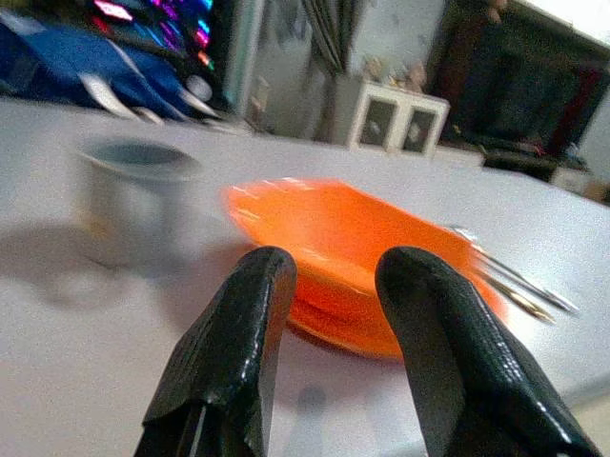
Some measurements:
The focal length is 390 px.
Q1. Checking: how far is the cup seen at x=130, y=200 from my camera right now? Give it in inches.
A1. 9.8 inches.

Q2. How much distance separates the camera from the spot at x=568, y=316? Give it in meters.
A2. 0.376 meters.

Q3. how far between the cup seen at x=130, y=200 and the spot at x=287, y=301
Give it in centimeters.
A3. 19.4 centimeters.

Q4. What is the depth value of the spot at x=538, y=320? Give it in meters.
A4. 0.357 meters.

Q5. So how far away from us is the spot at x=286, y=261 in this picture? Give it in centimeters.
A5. 9.5 centimeters.

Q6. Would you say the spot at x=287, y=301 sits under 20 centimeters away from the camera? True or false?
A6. True.

